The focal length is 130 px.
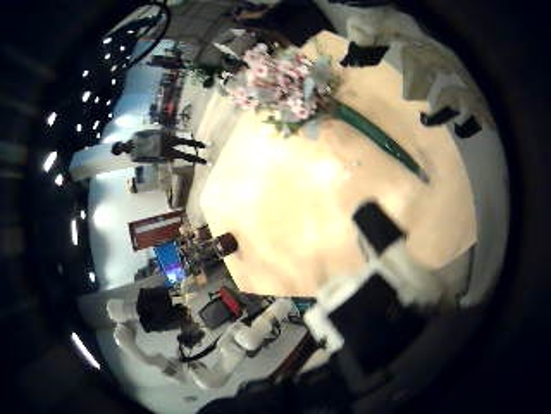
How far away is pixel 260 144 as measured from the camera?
0.441m

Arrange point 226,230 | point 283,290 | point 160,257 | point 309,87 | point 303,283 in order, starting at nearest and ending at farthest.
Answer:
point 309,87, point 303,283, point 283,290, point 226,230, point 160,257

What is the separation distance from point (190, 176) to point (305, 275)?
3393mm

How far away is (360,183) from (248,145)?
0.410m

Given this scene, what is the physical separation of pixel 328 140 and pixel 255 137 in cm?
26.8

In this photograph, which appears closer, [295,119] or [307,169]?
[295,119]

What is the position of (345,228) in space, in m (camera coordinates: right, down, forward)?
(0.197, 0.065, 0.313)

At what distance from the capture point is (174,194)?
3017mm

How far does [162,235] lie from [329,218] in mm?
4485

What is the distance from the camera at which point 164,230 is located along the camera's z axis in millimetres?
3227

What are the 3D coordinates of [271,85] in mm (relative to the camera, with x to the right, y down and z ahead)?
(1, -264, 224)

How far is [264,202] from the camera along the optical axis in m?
0.488

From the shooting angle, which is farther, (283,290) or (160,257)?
(160,257)

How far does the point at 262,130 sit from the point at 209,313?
2.669m

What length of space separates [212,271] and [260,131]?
119.37 inches

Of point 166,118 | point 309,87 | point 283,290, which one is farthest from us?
point 166,118

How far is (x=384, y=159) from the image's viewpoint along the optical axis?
0.220 metres

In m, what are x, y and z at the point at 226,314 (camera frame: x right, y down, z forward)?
(-0.757, 1.884, 1.705)

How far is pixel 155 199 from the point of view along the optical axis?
10.881 ft

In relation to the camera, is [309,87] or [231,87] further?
[231,87]

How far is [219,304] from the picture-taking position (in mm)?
1840

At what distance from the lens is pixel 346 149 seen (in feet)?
0.894

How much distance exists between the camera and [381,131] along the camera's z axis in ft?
0.632
